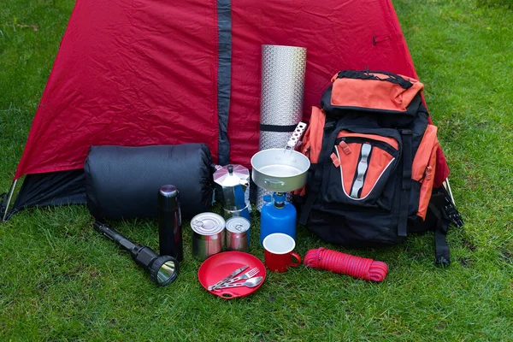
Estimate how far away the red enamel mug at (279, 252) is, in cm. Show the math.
Edge pixels: (281, 232), (281, 272)
True size across the view ≈ 20.5 cm
Apparent size = 272 − 232 = 40 px
Focal length ≈ 470 px
Distance = focal length × true size ÷ apparent size = 470 × 20.5 ÷ 40 = 240.9 cm
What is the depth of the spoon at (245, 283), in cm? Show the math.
Edge pixels: (218, 288), (263, 279)
True size across the view ≈ 23.1 cm
Apparent size = √((263 − 218)² + (288 − 279)²) = 46 px
Distance = focal length × true size ÷ apparent size = 470 × 23.1 ÷ 46 = 236.0 cm
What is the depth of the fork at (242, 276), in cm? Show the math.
Edge pixels: (228, 283), (258, 268)
True size across the view ≈ 16.5 cm
Apparent size = √((258 − 228)² + (283 − 268)²) = 34 px
Distance = focal length × true size ÷ apparent size = 470 × 16.5 ÷ 34 = 228.1 cm
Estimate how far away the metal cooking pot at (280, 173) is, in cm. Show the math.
Edge pixels: (250, 163), (310, 163)
True size across the view ≈ 33.6 cm
Apparent size = 310 − 250 = 60 px
Distance = focal length × true size ÷ apparent size = 470 × 33.6 ÷ 60 = 263.2 cm
